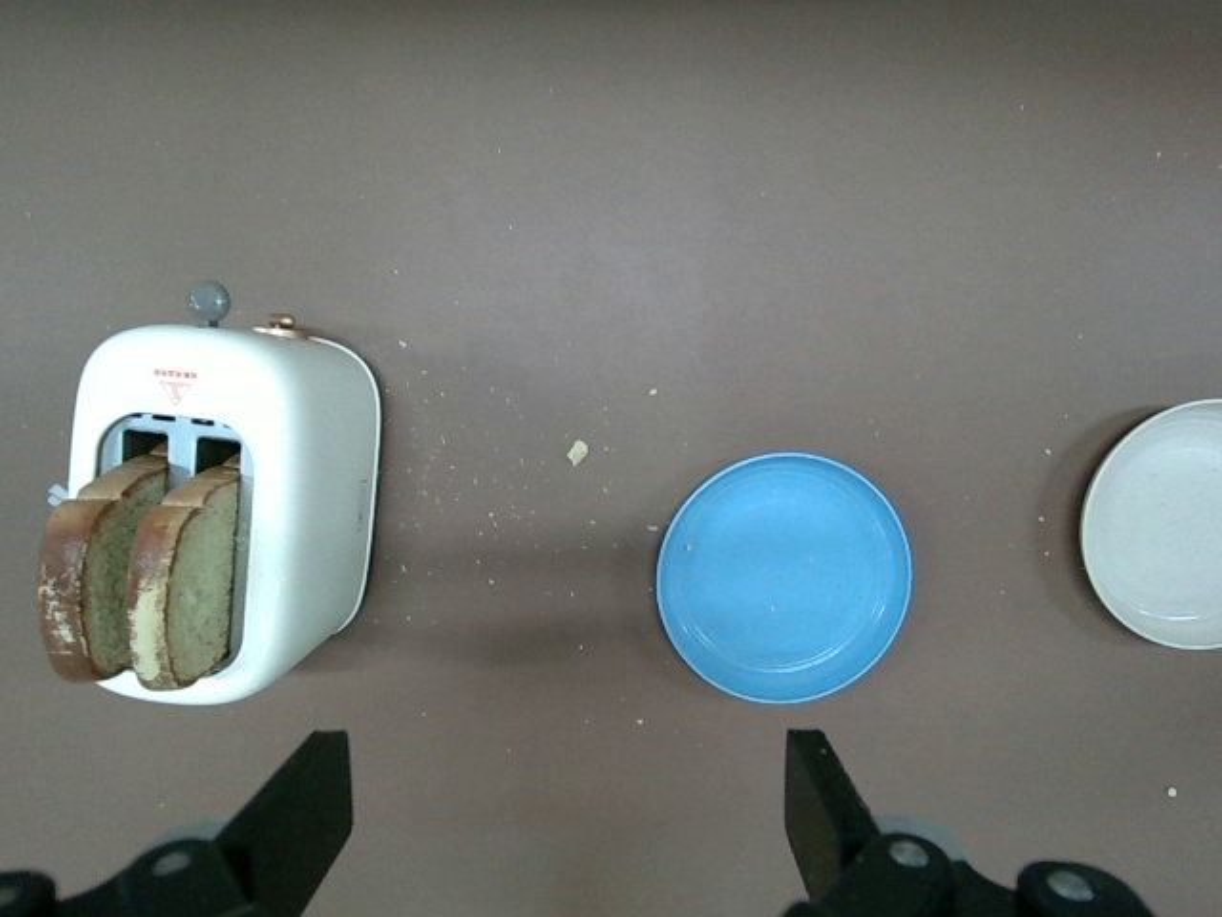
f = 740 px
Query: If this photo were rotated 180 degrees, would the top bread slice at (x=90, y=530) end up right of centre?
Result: yes
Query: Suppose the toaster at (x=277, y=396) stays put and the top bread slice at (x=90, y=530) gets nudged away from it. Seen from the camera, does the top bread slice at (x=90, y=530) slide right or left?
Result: left
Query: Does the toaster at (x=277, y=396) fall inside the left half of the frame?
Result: yes
